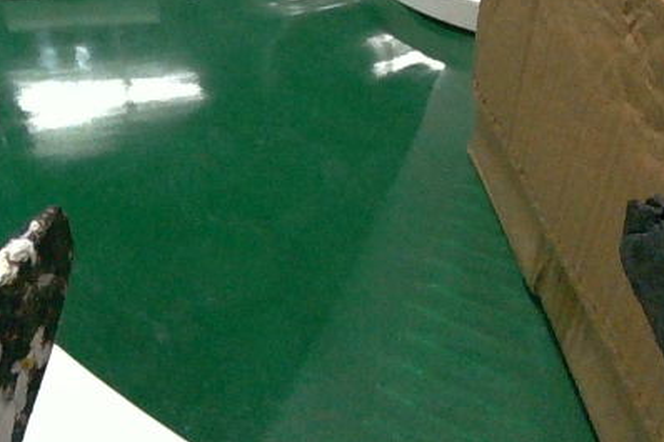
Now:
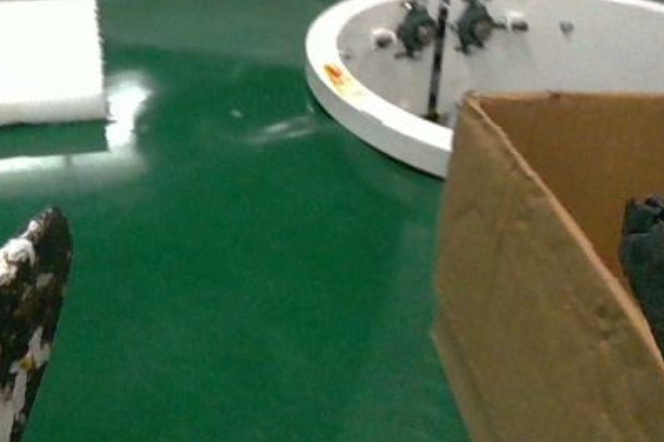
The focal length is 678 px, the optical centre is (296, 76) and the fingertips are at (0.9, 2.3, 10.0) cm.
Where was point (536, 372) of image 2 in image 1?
[565, 107]
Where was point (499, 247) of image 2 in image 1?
[534, 11]
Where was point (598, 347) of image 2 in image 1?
[623, 44]
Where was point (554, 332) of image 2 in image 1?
[584, 57]
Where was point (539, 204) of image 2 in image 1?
out of view
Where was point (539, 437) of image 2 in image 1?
[566, 166]
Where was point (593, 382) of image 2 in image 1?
[617, 77]
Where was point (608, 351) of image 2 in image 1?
[632, 40]
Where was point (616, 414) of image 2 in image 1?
[638, 92]
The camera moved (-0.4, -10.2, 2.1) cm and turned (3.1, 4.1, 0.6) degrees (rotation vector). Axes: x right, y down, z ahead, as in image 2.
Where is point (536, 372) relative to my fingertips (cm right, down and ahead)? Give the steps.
Same point in image 1: (565, 107)
Lens distortion: small
Corrected for the turn = (565, 107) rotated by (-3.1, -4.1, -0.6) degrees = (512, 140)
Shift in y = 140 - 372 = -232 px
Pixels from centre = 140 - 76 = 64 px
Depth = (focal length * move down - pixels from centre * move ahead) / shift = (678 * (-10.2) - 64 * 2.1) / (-232) = (-6915.6 - 134.4) / (-232) = -7050 / (-232) = 30.4 cm
Right of the camera ≈ 10.9 cm
Down from the camera ≈ 13.4 cm
From the fingertips = (right, down, depth) - fingertips = (10.9, 13.4, 30.4) - (0.9, 2.3, 10.0) = (10.0, 11.1, 20.4) cm
If I closed now, would that point be between the fingertips? no
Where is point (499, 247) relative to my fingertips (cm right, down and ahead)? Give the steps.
Same point in image 1: (534, 11)
Lens distortion: small
Corrected for the turn = (534, 11) rotated by (-3.1, -4.1, -0.6) degrees = (479, 47)
Shift in y = 47 - 247 = -200 px
Pixels from centre = 47 - 76 = -29 px
Depth = (focal length * move down - pixels from centre * move ahead) / shift = (678 * (-10.2) - (-29) * 2.1) / (-200) = (-6915.6 - (-60.9)) / (-200) = -6854.7 / (-200) = 34.3 cm
Right of the camera = (x - centre x) * depth / focal length = (499 - 296) * 34.3 / 678 = 10.3 cm
Down from the camera = (y - centre y) * depth / focal length = (247 - 76) * 34.3 / 678 = 8.7 cm
From the fingertips = (right, down, depth) - fingertips = (10.3, 8.7, 34.3) - (0.9, 2.3, 10.0) = (9.4, 6.4, 24.3) cm
If I closed now, would that point be between the fingertips? no
